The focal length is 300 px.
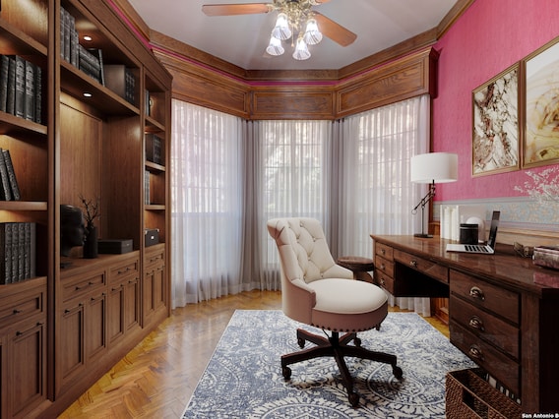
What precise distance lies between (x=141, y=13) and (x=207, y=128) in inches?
50.2

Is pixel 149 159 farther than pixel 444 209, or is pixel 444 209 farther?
pixel 149 159

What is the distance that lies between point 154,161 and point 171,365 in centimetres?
182

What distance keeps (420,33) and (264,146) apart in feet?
7.29

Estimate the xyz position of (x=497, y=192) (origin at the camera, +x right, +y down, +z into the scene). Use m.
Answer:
(1.65, -0.13, 2.22)

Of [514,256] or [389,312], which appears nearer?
[514,256]

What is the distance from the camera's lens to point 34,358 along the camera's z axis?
156 cm

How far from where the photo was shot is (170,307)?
3258mm

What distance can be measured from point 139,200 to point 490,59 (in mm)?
3094

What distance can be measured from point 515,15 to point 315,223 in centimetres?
205

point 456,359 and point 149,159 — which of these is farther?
point 149,159

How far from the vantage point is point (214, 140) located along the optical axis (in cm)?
381

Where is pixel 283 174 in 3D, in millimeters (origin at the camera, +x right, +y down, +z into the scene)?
(63, -481, 4129)

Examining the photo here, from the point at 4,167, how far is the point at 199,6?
2.24 m

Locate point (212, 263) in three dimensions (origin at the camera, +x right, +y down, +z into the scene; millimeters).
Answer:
(-841, 670, 3808)

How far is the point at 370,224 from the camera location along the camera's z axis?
146 inches

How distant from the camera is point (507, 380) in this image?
3.40 feet

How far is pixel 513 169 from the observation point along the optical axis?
2.04 meters

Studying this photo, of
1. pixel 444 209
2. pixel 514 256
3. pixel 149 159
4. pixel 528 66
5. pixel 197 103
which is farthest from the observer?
pixel 197 103

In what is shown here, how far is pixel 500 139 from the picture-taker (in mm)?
2182

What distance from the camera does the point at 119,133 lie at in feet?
8.70

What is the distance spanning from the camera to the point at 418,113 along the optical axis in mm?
3238

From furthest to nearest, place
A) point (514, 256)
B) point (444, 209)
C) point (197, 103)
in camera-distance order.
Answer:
point (197, 103)
point (444, 209)
point (514, 256)
